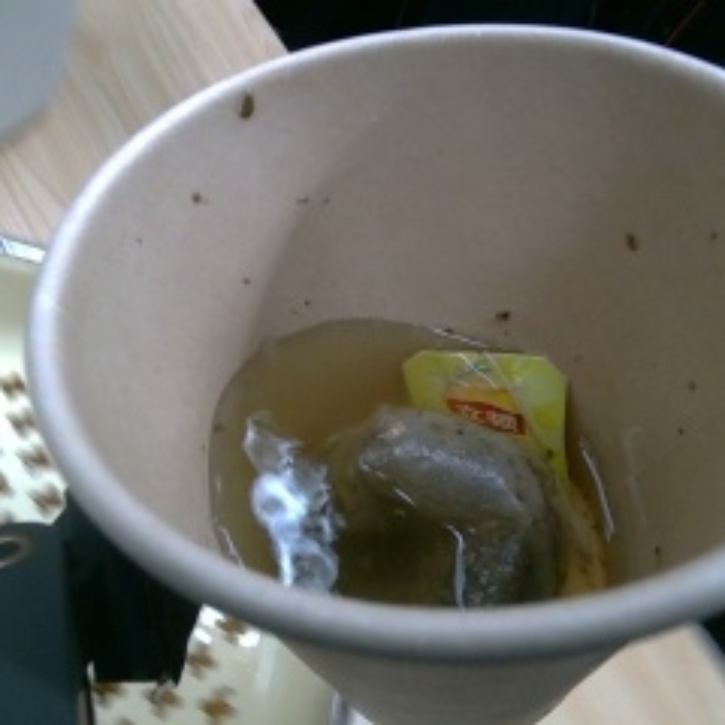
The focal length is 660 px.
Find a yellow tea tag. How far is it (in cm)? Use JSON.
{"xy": [502, 388], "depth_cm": 13.0}
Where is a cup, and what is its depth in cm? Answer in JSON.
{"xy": [542, 188], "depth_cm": 10.1}
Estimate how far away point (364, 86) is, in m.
0.09
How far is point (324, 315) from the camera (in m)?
0.12
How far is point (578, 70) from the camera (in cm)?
8.8
